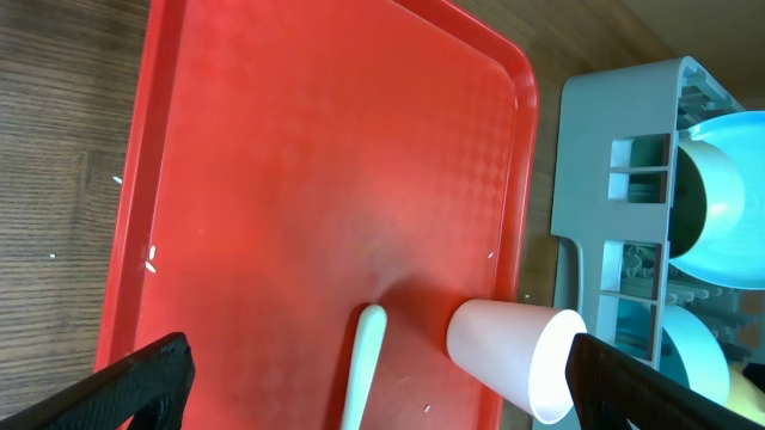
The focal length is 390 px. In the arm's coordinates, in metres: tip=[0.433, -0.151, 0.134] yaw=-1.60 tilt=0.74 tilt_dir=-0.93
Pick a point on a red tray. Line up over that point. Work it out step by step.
Red tray: at (330, 151)
Going straight down, the gripper lands at: (228, 271)
Gap right in the image: about 0.061 m
Gap up in the image: about 0.072 m
Image right, in the arm's axes = (cos(yaw), sin(yaw)) = (cos(-1.60), sin(-1.60)) = (-0.029, -1.000)
Image up, in the arm's axes = (-sin(yaw), cos(yaw)) = (1.000, -0.029)
Move = gap right * image right + gap up * image up = 0.061 * (-0.029, -1.000) + 0.072 * (1.000, -0.029) = (0.070, -0.063) m
Goal = tip + move = (0.433, -0.151) + (0.070, -0.063) = (0.503, -0.214) m
Distance to move = sqrt(0.070^2 + (-0.063)^2) = 0.094 m
Lined up before moving (within 0.02 m)? 0.094 >= 0.02, so no
